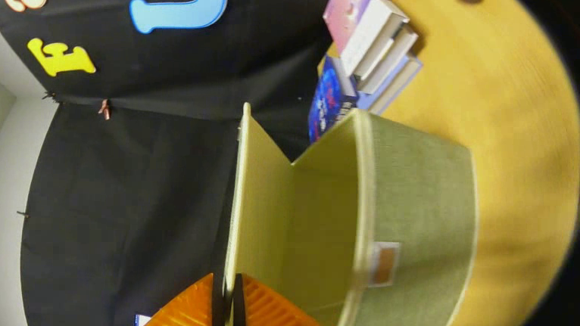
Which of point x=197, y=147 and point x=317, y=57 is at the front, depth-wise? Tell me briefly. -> I'd say point x=317, y=57.
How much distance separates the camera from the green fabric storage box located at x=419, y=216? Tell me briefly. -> Depth: 182 mm.
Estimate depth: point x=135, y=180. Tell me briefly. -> Its depth is about 956 mm.
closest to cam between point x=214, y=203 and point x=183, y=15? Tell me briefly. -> The nearer one is point x=183, y=15.
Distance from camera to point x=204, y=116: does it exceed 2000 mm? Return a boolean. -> False
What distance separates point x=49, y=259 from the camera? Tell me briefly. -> Point x=49, y=259 sits about 703 mm away.
